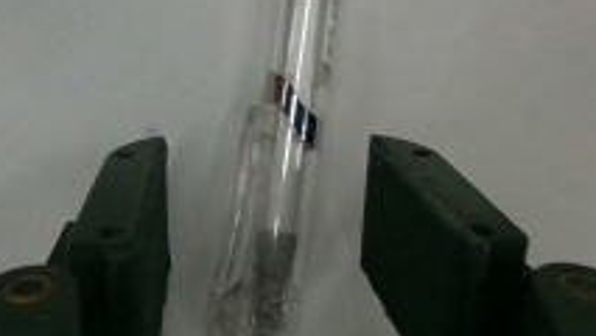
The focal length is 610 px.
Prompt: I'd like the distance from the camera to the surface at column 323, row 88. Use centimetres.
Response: Somewhere near 12 centimetres.

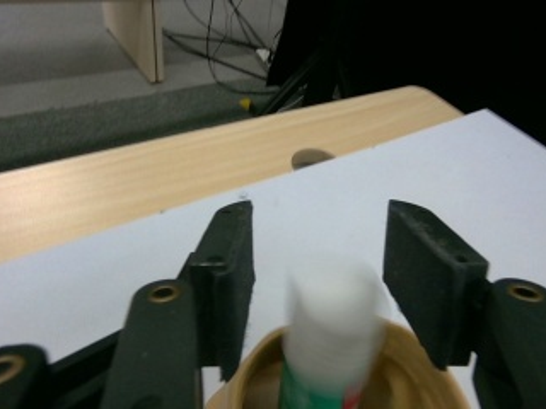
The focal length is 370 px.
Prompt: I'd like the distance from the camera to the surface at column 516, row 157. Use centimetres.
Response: Somewhere near 37 centimetres.

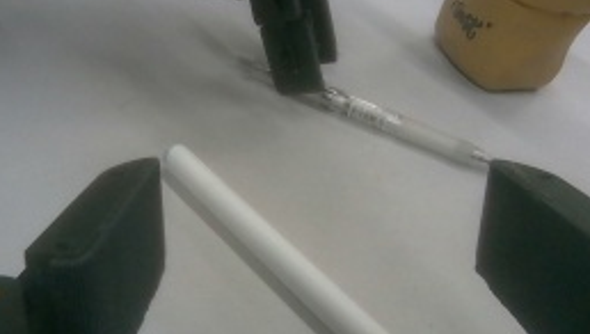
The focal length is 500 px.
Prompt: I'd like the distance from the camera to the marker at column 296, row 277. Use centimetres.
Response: Somewhere near 18 centimetres.

